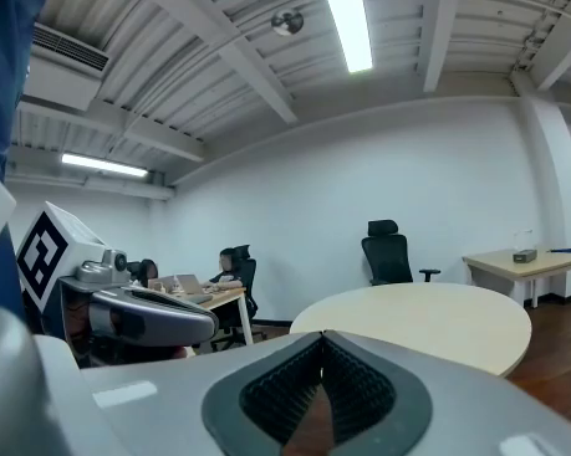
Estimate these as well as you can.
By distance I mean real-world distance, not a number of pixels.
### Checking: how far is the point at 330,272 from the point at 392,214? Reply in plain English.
Looks like 0.89 m.

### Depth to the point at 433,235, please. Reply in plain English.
I'd estimate 1.42 m.

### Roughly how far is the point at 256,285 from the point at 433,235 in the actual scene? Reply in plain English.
Straight line: 2.14 m.

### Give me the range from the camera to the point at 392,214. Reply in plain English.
Around 1.63 m.

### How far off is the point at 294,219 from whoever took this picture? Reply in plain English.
Depth: 2.15 m.

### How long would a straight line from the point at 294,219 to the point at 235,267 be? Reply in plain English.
The distance is about 0.83 m.

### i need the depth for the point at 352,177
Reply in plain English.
1.83 m from the camera.

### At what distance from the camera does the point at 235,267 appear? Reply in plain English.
Its depth is about 1.97 m.

